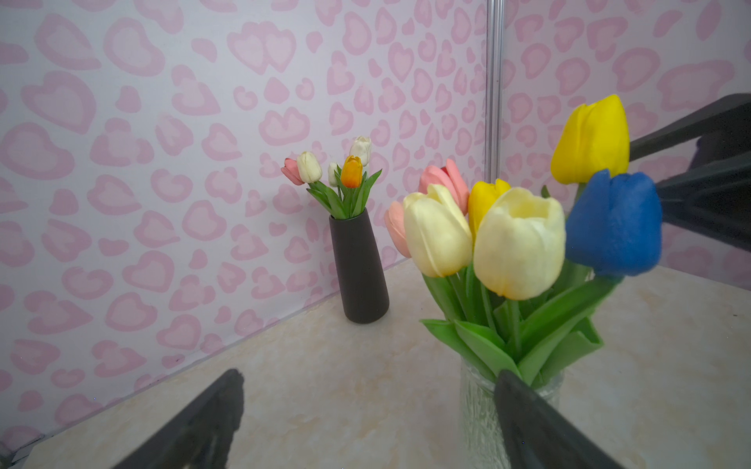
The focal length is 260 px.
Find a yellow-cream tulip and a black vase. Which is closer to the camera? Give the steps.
Yellow-cream tulip: pixel (520, 243), depth ~ 9.7 cm
Black vase: pixel (363, 290), depth ~ 50.0 cm
Comparison: 9.7 < 50.0
Answer: yellow-cream tulip
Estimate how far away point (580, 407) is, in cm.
33.4
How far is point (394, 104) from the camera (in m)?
0.629
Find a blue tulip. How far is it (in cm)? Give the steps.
Location: (614, 223)
Edge pixels: (612, 275), (615, 177)
Size in the image = sqrt((615 - 612)**2 + (275 - 177)**2) = 98 px
Real size ~ 4.0 cm
Distance from the camera = focal length * real size / size in the image = 260 * 4.0 / 98 = 10.6 cm
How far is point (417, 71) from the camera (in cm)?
63.8
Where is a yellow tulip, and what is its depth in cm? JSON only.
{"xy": [593, 145], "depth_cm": 13.4}
